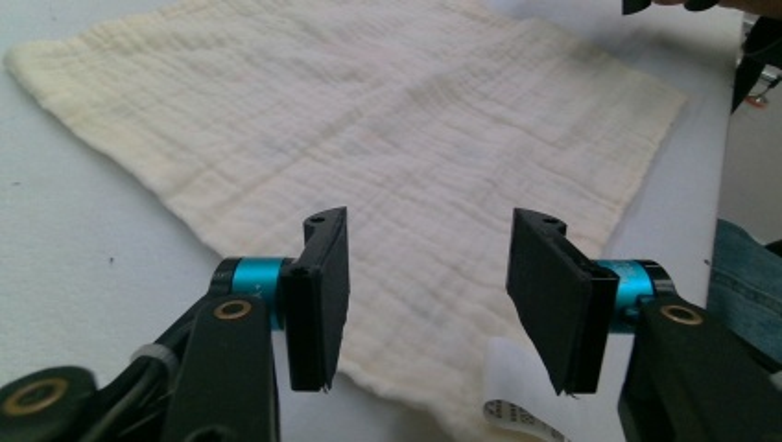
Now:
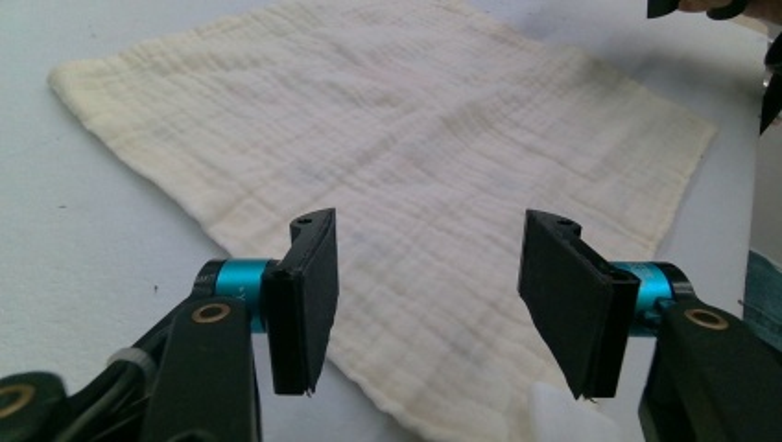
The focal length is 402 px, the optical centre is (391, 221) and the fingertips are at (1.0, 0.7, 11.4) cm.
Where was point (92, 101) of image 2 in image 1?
[49, 80]
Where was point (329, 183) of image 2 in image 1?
[292, 155]
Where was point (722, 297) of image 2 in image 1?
[689, 259]
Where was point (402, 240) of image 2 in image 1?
[365, 208]
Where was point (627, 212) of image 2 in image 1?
[595, 178]
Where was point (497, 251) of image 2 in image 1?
[461, 217]
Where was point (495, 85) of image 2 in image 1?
[464, 59]
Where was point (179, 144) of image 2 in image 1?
[139, 121]
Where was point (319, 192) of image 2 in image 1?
[282, 164]
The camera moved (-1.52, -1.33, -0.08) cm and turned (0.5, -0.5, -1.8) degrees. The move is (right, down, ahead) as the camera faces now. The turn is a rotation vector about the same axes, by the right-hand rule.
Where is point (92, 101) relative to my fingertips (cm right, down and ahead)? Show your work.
Same point in image 1: (49, 80)
Lens distortion: small
Corrected for the turn = (49, 80) rotated by (-0.5, 0.5, 1.8) degrees = (61, 74)
Disparity in x = 61 − 92 = -31 px
Pixels from centre = 61 − 391 = -330 px
Depth = (focal length × move right − pixels from centre × move ahead) / disparity = (402 × (-1.52) − (-330) × (-0.08)) / (-31) = (-611.04 − 26.4) / (-31) = -637.44 / (-31) = 20.6 cm
Right of the camera ≈ -15.5 cm
Down from the camera ≈ -6.2 cm
From the fingertips = (right, down, depth) − fingertips = (-15.5, -6.2, 20.6) − (1.0, 0.7, 11.4) = (-16.5, -6.9, 9.2) cm
Would the fingertips close on that exact spot? no
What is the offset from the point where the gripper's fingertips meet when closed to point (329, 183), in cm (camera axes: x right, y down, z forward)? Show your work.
Same point in image 1: (292, 155)
Lens distortion: small
Corrected for the turn = (292, 155) rotated by (-0.5, 0.5, 1.8) degrees = (298, 156)
Disparity in x = 298 − 329 = -31 px
Pixels from centre = 298 − 391 = -93 px
Depth = (focal length × move right − pixels from centre × move ahead) / disparity = (402 × (-1.52) − (-93) × (-0.08)) / (-31) = (-611.04 − 7.44) / (-31) = -618.48 / (-31) = 20.0 cm
Right of the camera = (x − centre x) × depth / focal length = (329 − 391) × 20.0 / 402 = -3.1 cm
Down from the camera = (y − centre y) × depth / focal length = (183 − 221) × 20.0 / 402 = -1.9 cm
From the fingertips = (right, down, depth) − fingertips = (-3.1, -1.9, 20.0) − (1.0, 0.7, 11.4) = (-4.1, -2.6, 8.6) cm
Would the fingertips close on that exact spot? no
